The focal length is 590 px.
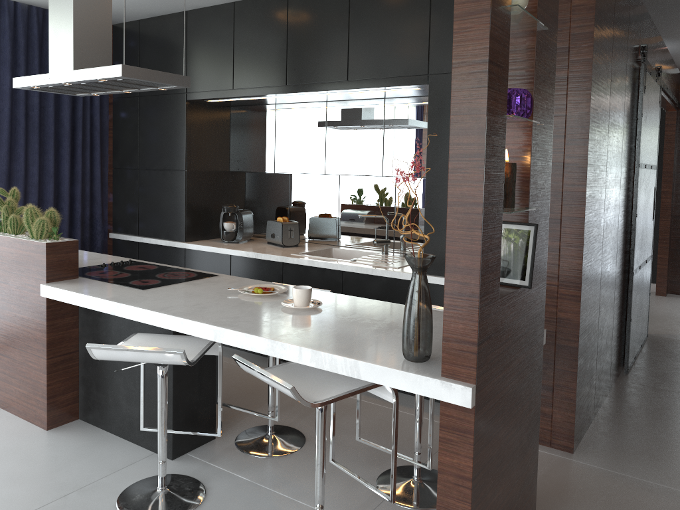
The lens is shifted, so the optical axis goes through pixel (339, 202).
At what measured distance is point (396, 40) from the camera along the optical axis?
3.50 meters

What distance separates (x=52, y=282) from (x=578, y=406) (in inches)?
107

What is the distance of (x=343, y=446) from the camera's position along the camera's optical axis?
114 inches

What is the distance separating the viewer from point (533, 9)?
200cm

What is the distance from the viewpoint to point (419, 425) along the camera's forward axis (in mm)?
2512

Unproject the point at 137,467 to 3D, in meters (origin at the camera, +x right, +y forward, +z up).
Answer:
(-0.91, 2.65, -1.20)

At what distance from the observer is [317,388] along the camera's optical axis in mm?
1964

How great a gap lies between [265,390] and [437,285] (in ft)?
4.07

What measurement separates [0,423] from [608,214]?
11.4ft

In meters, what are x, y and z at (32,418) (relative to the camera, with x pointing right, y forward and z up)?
(-1.61, 3.06, -1.13)

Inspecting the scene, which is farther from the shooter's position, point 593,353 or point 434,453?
point 593,353

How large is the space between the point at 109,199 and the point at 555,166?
12.5ft

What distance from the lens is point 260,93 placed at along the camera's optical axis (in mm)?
4108

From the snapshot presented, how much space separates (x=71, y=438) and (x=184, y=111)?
250 cm

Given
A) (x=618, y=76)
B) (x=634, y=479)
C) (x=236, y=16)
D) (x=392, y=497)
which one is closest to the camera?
(x=392, y=497)

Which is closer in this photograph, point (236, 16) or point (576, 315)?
point (576, 315)

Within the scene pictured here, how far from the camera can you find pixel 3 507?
2.32 metres

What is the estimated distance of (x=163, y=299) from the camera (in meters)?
2.66

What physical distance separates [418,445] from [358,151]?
7.35 feet

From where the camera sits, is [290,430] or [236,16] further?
[236,16]

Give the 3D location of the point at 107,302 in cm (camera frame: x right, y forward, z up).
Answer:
(-103, 261, -44)

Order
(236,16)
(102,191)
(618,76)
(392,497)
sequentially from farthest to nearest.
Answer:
1. (102,191)
2. (236,16)
3. (618,76)
4. (392,497)

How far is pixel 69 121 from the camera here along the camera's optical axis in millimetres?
4750
